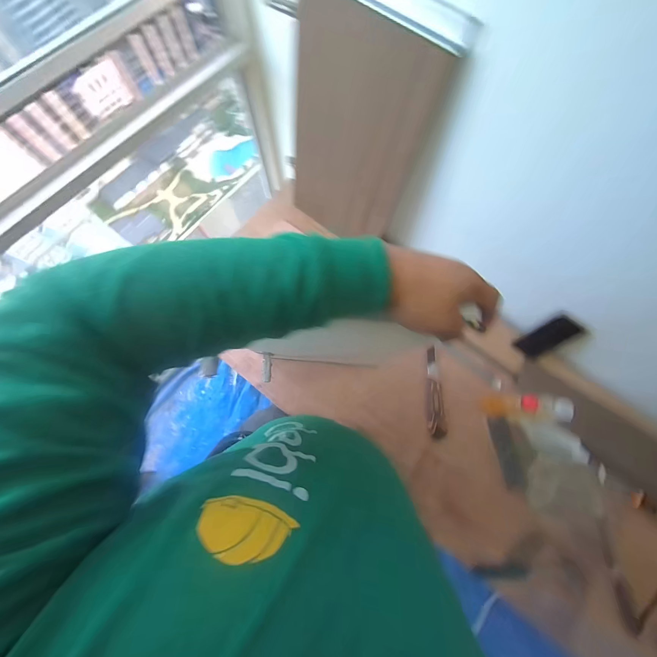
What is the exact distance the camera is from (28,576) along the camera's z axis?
0.120 m

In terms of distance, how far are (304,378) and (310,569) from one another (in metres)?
0.524

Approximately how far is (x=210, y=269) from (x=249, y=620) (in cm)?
20.1

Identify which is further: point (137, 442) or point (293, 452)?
point (293, 452)

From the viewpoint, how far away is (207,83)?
718 millimetres

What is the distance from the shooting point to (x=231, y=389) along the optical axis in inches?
55.61

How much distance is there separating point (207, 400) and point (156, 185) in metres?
1.001

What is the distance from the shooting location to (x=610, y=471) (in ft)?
2.473

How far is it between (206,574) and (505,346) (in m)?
0.898

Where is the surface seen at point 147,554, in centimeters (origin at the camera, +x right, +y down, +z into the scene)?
(-9.5, 11.9, 14.8)

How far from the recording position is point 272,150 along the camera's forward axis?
103.1cm

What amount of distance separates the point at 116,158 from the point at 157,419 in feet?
3.701

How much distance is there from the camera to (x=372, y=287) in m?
0.213

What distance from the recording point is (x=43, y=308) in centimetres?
17.6

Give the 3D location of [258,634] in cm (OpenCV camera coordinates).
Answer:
(-3.4, 14.8, 13.6)

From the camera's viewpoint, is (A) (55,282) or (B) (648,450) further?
(B) (648,450)

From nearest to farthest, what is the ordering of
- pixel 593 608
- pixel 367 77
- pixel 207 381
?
1. pixel 367 77
2. pixel 593 608
3. pixel 207 381

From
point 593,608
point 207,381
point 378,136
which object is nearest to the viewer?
point 378,136

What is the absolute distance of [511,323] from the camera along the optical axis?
32.40 inches

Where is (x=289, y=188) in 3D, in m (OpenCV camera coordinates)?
(-0.123, -0.446, 0.899)

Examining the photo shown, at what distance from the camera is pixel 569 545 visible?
26.52 inches

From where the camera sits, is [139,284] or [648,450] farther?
[648,450]

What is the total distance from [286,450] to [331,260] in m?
0.196
